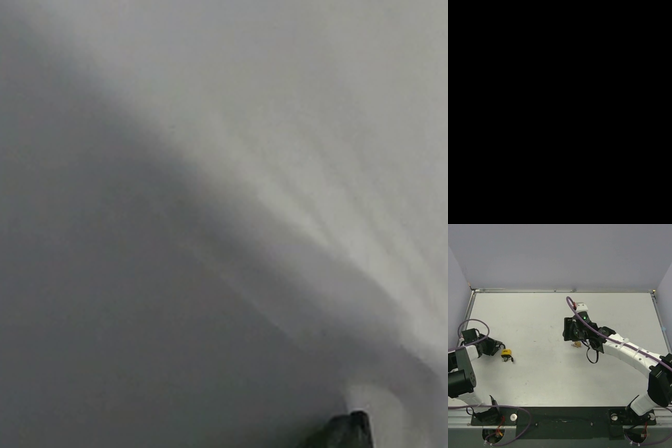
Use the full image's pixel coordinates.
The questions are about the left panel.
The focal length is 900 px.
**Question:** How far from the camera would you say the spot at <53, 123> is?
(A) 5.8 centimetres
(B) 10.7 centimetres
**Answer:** (B) 10.7 centimetres

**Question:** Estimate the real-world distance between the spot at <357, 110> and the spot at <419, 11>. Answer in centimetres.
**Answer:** 1.6 centimetres

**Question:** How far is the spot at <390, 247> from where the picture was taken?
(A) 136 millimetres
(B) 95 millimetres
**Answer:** (A) 136 millimetres

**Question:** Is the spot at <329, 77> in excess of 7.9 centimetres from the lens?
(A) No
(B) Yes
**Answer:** (B) Yes

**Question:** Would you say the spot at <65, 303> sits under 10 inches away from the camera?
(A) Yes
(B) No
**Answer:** (A) Yes

